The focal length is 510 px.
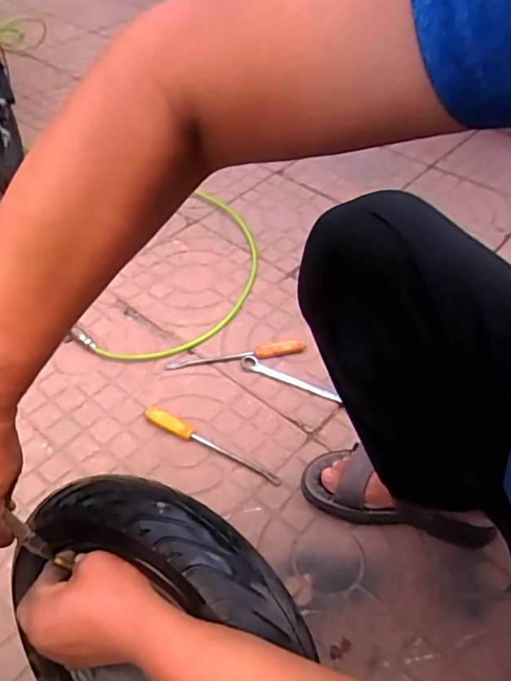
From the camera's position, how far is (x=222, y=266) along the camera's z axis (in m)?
1.184

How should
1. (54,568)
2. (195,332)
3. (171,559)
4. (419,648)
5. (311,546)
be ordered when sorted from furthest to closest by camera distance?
(195,332) → (311,546) → (419,648) → (54,568) → (171,559)

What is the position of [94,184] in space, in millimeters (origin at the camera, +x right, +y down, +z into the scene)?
(-89, -85, 293)

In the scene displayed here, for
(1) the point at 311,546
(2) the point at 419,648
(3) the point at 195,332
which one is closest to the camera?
(2) the point at 419,648

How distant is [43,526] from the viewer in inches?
18.12

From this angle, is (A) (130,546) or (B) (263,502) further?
(B) (263,502)

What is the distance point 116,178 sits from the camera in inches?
11.53

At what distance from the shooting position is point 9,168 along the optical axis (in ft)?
4.286

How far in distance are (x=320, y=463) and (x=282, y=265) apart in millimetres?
540

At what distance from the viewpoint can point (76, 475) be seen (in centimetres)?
78.6

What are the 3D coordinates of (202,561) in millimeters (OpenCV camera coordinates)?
(-41, 173, 379)

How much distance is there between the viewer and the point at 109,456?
2.665ft

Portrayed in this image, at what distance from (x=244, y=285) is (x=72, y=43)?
5.773 feet

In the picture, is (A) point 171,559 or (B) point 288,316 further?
(B) point 288,316

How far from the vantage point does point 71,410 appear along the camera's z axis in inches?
35.20

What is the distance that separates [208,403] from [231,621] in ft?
1.793

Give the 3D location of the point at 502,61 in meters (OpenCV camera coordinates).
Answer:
(0.096, -0.107, 0.208)

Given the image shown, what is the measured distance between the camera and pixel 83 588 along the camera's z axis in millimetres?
378

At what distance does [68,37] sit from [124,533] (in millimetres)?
2460

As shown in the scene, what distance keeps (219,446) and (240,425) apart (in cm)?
6.0

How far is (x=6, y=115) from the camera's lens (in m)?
1.341

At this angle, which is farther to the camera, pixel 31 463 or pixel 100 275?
pixel 31 463

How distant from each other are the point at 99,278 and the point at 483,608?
2.138 feet
